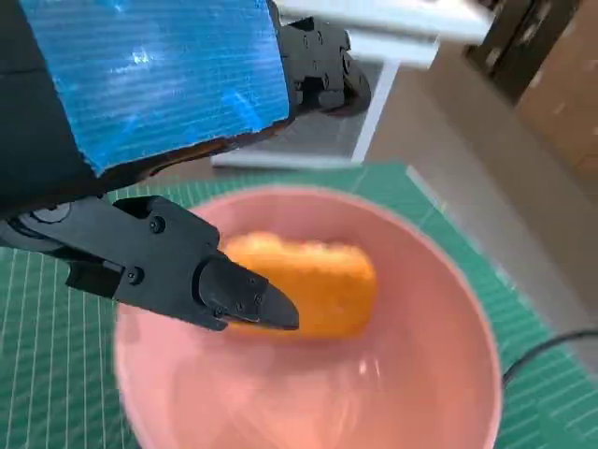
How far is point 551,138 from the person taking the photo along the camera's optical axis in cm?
223.3

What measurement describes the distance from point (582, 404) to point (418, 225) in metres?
0.203

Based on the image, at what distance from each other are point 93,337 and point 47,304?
47mm

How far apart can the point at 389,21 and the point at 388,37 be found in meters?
0.046

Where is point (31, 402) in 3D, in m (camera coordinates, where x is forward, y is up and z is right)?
(0.221, -0.107, -0.162)

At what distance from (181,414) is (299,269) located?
0.096m

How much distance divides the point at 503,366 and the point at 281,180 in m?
0.277

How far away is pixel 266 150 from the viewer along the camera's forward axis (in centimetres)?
145.7

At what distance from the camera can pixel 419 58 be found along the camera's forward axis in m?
1.050

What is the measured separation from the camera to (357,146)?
4.717 ft

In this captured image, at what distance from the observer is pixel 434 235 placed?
0.394 m

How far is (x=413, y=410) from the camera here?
8.43 inches

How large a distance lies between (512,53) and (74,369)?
10.169 feet

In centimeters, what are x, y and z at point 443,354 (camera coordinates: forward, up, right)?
(22.0, -7.7, 8.8)

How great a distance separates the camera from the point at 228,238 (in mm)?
248

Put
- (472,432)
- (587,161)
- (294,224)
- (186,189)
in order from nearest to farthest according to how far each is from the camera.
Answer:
(472,432) < (294,224) < (186,189) < (587,161)

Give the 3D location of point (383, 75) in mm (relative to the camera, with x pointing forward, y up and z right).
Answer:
(1210, 502, 284)

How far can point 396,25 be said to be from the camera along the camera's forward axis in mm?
977

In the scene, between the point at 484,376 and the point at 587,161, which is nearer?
the point at 484,376

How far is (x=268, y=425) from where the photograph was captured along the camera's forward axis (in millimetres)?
222

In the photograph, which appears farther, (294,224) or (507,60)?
(507,60)

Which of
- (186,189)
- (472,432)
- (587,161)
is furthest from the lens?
(587,161)

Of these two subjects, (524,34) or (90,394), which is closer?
(90,394)
